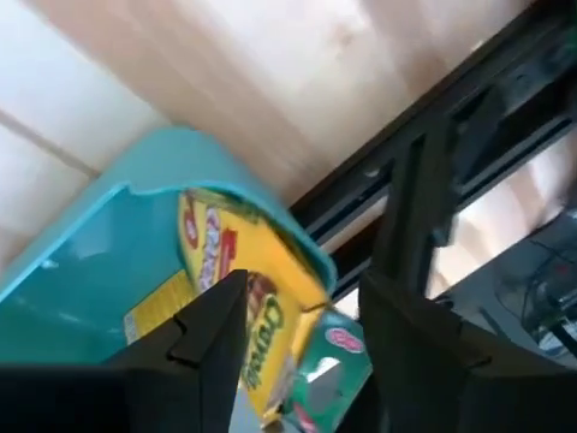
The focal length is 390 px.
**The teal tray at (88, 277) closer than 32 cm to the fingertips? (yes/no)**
Yes.

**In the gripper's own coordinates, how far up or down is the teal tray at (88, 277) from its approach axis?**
4.7 cm down.

